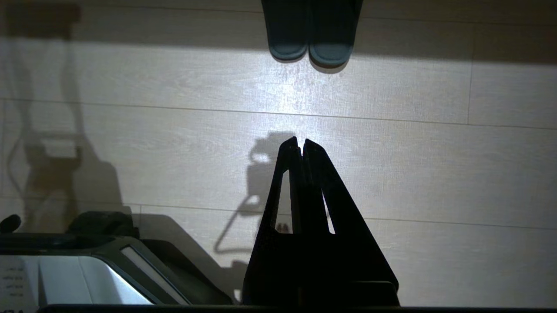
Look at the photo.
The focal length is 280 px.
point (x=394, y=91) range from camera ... 54.5 cm
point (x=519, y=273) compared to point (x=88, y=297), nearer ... point (x=88, y=297)
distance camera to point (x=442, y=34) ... 54.0 cm
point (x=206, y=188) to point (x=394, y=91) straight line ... 41.7 cm
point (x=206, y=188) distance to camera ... 55.6 cm
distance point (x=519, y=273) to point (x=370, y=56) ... 52.4 cm
